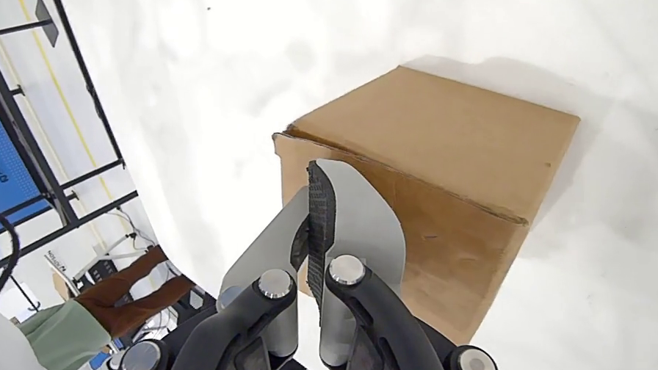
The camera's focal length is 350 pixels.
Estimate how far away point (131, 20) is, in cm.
31.2
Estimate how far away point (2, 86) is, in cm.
88.1
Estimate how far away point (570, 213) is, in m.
0.150
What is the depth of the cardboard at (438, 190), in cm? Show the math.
Real size ≈ 8.8 cm
Opposite edges: (297, 120), (525, 234)
Size in the image = √((525 - 297)² + (234 - 120)²) = 255 px
Distance from the camera = focal length × real size / size in the image = 350 × 8.8 / 255 = 12.1 cm
